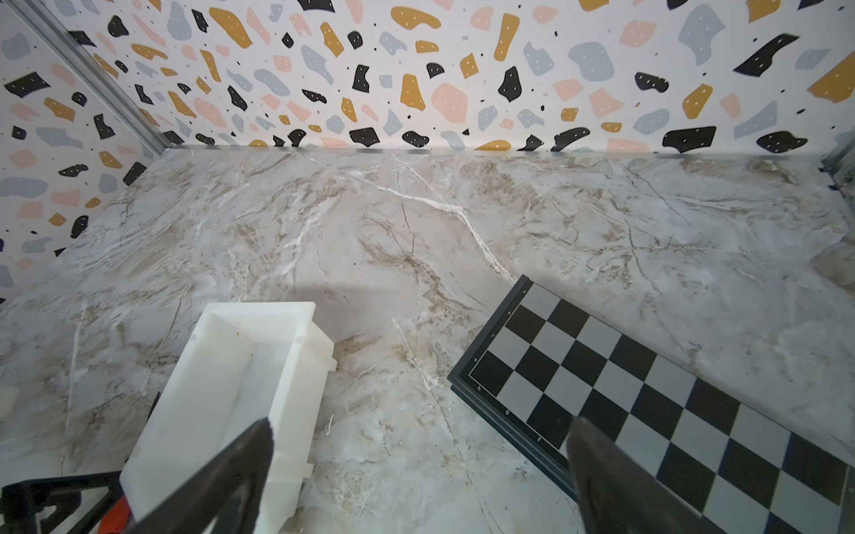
Sideways, where's the checkered board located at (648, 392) compared to the fingertips, in centimeters? No need to be exact.
17 to the right
What's the forward offset of the checkered board from the fingertips along the tool axis, in centimeters? No need to be exact. Number only.
10
